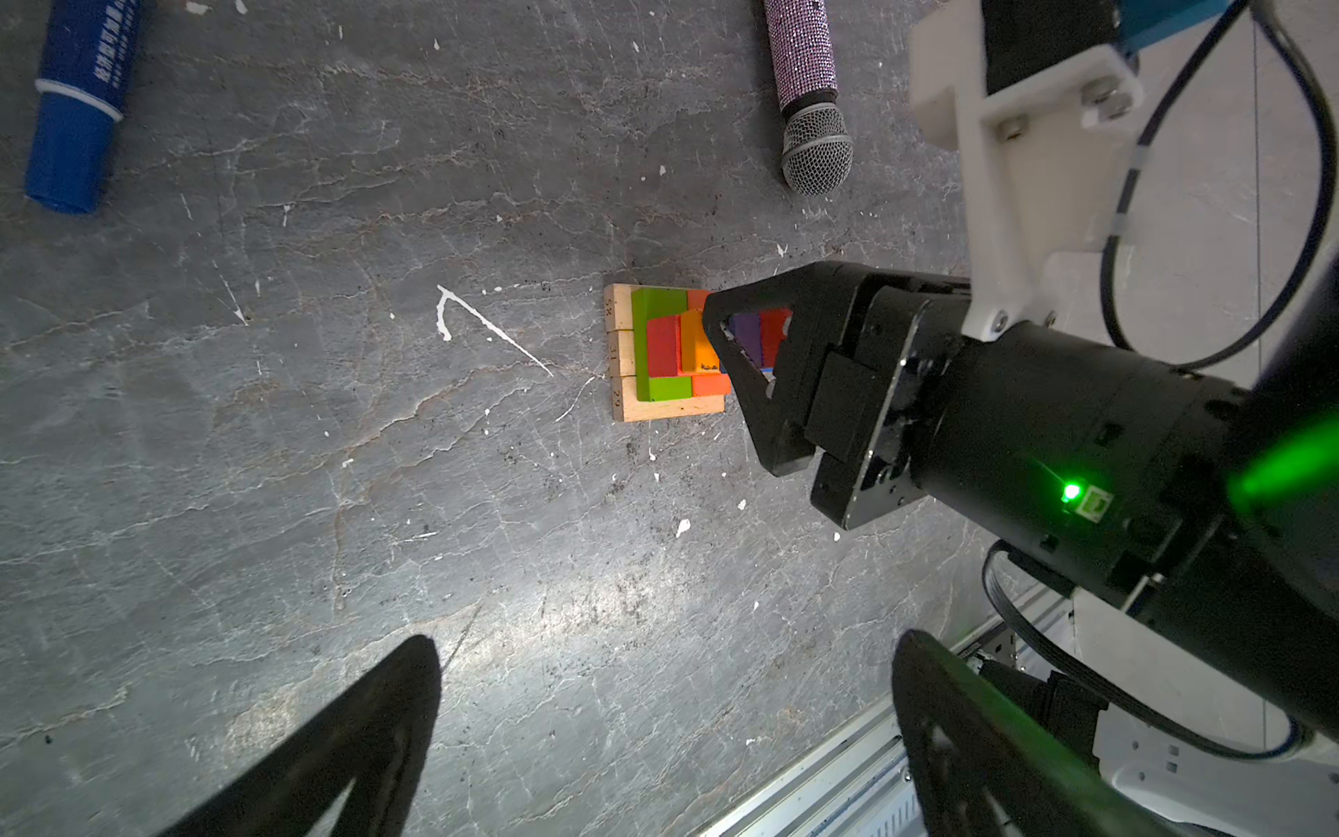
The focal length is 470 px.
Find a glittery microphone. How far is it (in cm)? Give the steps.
Pixel: (816, 141)
Edge pixels: (778, 98), (836, 92)
Apparent span = sqrt((836 - 778)^2 + (98 - 92)^2) = 58 px
Real span: about 3.9 cm
Distance = focal length * real span / apparent span = 470 * 3.9 / 58 = 31.6 cm
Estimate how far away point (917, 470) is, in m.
0.15
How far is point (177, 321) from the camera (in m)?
0.18
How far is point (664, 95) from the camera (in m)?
0.30
